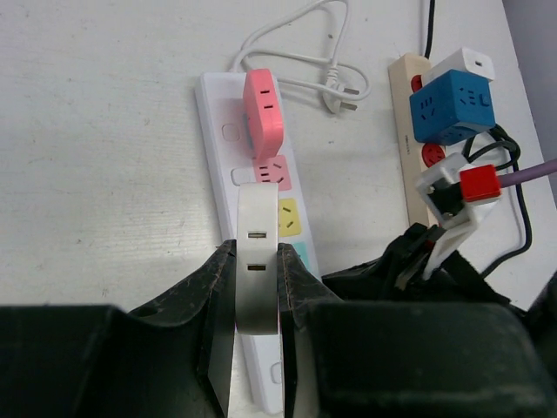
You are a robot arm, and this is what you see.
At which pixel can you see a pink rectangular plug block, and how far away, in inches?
(264, 109), 10.2in
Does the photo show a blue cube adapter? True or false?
true
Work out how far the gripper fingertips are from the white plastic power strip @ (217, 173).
approximately 6.4in
